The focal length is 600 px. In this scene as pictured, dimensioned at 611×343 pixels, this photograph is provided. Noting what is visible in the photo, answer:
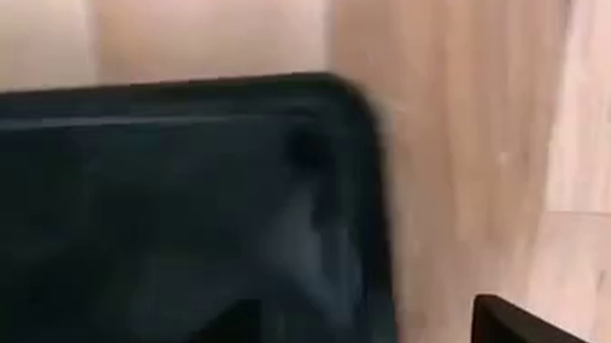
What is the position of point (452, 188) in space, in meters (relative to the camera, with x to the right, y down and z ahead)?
(0.030, 0.004, 0.122)

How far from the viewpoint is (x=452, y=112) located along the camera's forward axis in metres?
0.118

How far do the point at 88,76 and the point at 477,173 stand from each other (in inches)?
3.47

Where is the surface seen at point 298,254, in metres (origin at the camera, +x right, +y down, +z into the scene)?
(-0.002, 0.020, 0.140)

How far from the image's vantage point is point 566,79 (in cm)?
11.0

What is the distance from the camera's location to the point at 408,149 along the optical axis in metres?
0.122

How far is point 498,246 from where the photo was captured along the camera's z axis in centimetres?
12.3

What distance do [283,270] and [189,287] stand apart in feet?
0.089

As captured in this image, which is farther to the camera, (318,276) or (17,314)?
(17,314)

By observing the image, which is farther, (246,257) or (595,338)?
(246,257)

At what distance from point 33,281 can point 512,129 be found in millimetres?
134

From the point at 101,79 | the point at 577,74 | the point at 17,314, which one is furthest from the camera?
the point at 17,314

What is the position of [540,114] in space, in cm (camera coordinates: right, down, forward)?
(4.5, -1.1, 11.3)

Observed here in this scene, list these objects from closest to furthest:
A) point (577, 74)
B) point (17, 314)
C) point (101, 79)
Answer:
point (577, 74)
point (101, 79)
point (17, 314)

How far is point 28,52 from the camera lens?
0.456ft

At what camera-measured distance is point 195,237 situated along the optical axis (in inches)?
5.78

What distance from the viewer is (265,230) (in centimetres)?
14.1

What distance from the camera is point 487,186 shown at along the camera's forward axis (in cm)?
12.0

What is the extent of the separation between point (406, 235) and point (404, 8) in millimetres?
47

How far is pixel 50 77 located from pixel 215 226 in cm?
5.1

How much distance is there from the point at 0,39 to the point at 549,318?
138mm

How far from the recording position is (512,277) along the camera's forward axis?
0.409 feet
